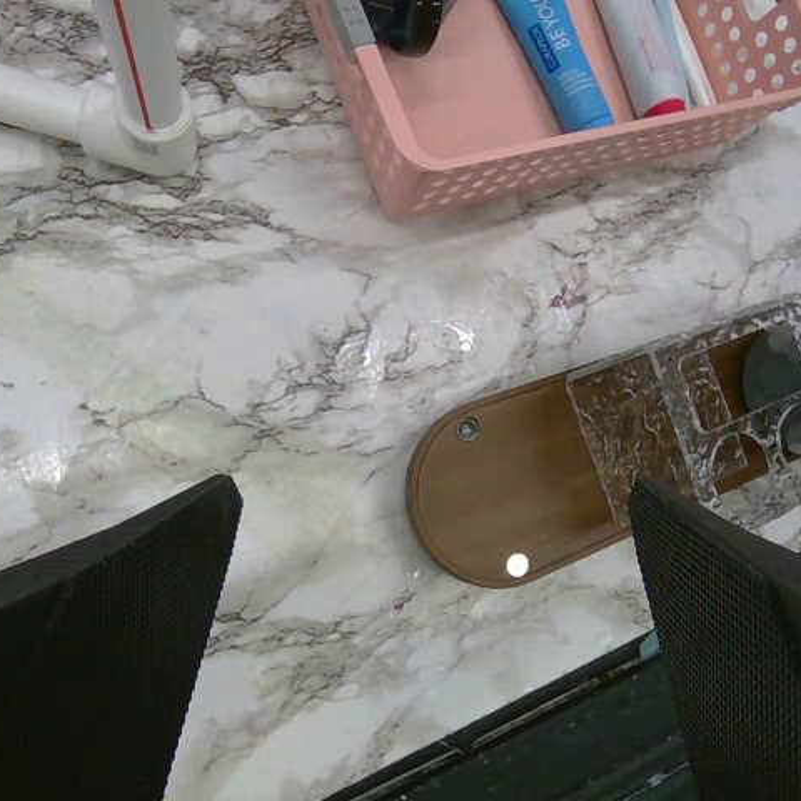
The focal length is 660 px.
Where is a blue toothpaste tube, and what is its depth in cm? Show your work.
Pixel: (541, 24)
Edge pixels: (535, 72), (581, 49)
Size in the image = √((581 - 535)² + (72 - 49)²) = 51 px
True size ≈ 3.1 cm
Distance from the camera = focal length × true size / size in the image = 660 × 3.1 / 51 = 40.1 cm
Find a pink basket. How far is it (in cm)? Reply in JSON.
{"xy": [454, 125], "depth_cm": 39.6}
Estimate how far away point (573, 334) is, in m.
0.407
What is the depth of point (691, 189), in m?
0.456
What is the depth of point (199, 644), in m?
0.129
